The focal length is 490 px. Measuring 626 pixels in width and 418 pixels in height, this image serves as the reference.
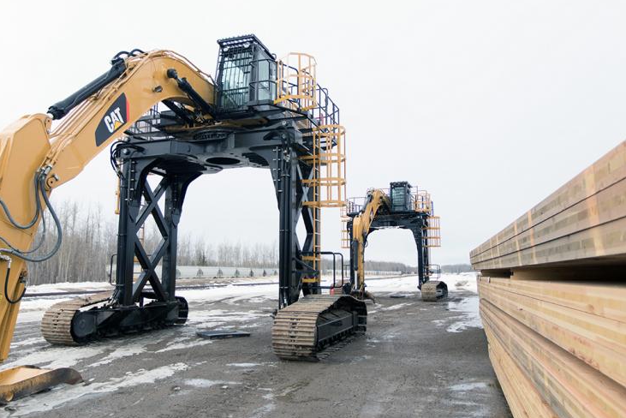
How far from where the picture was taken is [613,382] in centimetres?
223

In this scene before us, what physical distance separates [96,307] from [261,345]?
3.74 m

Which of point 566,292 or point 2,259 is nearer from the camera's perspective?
point 566,292

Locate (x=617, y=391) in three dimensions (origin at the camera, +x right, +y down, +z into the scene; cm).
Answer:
(126, 75, 210)

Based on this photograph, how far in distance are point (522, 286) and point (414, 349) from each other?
607 centimetres

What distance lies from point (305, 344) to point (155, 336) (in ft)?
15.0

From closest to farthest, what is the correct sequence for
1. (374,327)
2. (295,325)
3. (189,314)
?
(295,325), (374,327), (189,314)

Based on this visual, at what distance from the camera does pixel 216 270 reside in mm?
59873

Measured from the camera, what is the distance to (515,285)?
15.4 feet

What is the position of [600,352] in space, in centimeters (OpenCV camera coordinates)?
(121, 60, 214)

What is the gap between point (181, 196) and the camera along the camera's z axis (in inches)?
540

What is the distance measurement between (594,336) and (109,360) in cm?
810

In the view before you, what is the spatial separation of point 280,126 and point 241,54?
2.17m

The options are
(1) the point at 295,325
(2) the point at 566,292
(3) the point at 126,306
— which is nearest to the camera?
(2) the point at 566,292

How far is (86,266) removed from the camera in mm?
52687

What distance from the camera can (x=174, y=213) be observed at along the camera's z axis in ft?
44.4

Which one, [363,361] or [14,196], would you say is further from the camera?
[363,361]

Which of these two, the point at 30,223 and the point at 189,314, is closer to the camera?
the point at 30,223

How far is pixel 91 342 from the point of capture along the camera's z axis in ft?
33.3

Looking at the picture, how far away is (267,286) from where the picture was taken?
3531 centimetres

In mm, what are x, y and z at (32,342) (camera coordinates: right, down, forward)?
(-5868, 2780, 10253)

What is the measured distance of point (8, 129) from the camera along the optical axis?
6025 mm

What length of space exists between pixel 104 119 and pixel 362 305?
7.15 metres
